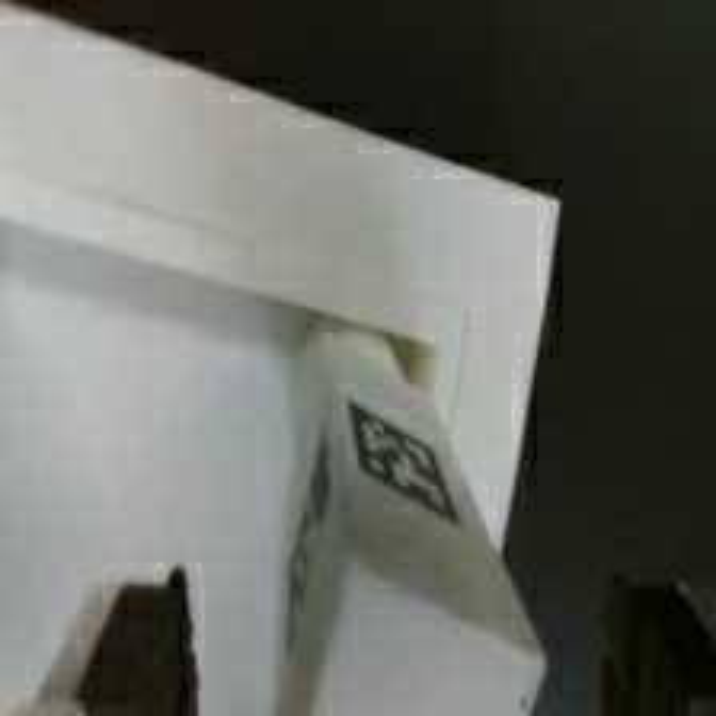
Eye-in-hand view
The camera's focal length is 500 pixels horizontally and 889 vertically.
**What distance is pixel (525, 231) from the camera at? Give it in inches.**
5.1 in.

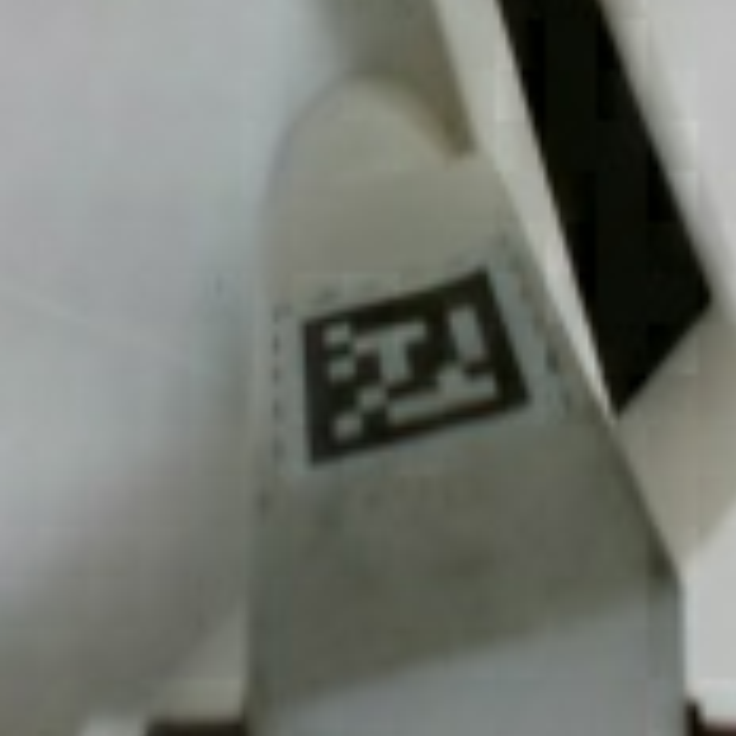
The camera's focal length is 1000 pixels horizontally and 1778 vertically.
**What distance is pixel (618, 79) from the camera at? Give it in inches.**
6.1 in.

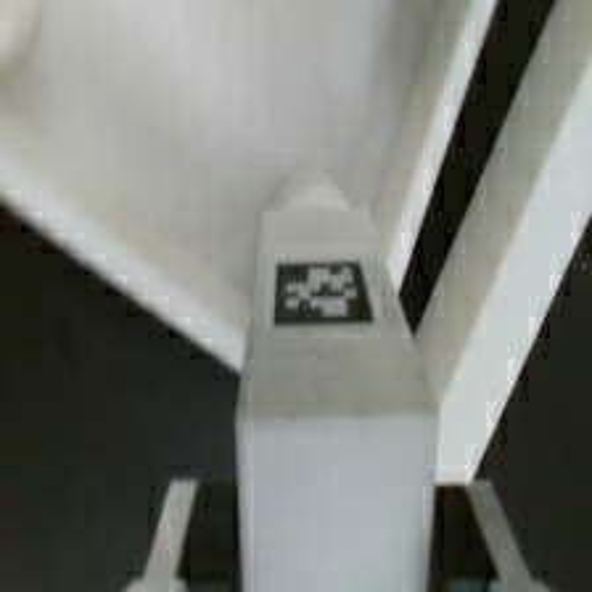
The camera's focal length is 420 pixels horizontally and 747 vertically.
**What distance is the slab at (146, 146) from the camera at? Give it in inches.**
5.6 in.

